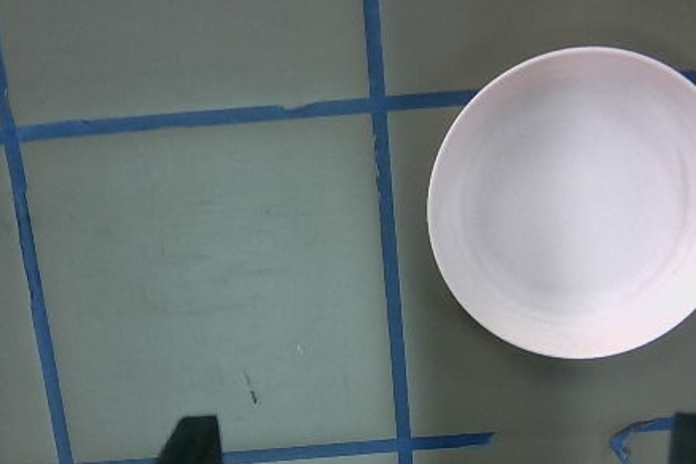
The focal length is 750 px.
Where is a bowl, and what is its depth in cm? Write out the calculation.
Pixel: (585, 195)
Opposite edges: (584, 48), (584, 357)
Span in pixels = 357 - 48 = 309 px
Actual span ≈ 19.6 cm
Distance from the camera = focal length × actual span / span in pixels = 750 × 19.6 / 309 = 47.6 cm
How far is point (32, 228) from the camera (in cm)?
49.4
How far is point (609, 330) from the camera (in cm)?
49.4
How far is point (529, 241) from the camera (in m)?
0.493
